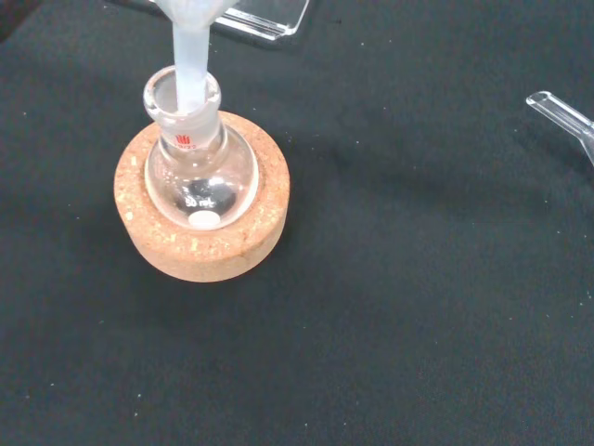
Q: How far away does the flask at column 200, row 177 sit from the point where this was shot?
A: 23.6 centimetres.
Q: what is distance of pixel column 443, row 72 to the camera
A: 33.7 centimetres.
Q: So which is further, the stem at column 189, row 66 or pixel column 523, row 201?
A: Pixel column 523, row 201.
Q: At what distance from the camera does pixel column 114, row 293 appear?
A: 26.2 centimetres.
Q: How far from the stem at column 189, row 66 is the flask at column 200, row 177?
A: 5.9 centimetres.
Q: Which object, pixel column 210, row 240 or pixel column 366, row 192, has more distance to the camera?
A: Pixel column 366, row 192.
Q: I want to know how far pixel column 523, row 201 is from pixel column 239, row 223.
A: 15.6 centimetres.
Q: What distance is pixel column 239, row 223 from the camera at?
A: 25.2 centimetres.
